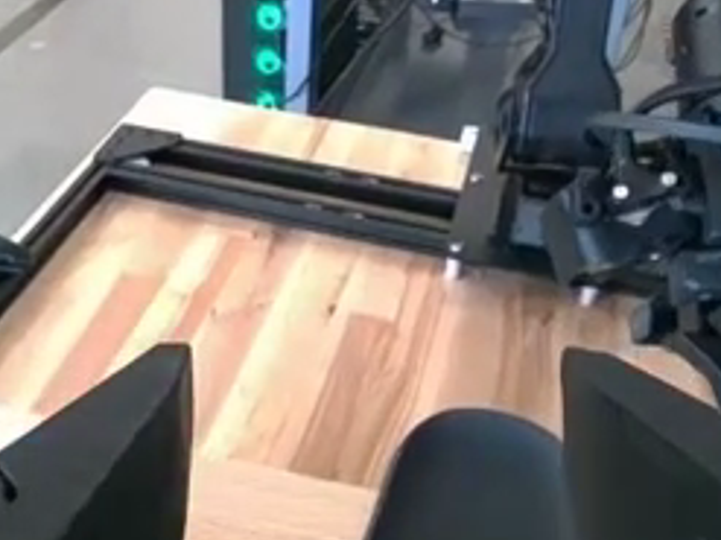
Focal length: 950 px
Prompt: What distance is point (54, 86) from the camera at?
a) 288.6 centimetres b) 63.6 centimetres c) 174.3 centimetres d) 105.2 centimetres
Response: a)

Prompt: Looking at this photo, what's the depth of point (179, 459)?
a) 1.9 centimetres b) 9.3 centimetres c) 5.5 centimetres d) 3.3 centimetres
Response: b)

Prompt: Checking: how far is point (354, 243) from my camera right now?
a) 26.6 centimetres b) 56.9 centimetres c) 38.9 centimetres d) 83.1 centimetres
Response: d)

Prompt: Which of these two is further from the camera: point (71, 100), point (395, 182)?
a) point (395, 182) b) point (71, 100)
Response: b)

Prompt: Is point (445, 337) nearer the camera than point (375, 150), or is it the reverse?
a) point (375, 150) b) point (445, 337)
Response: b)

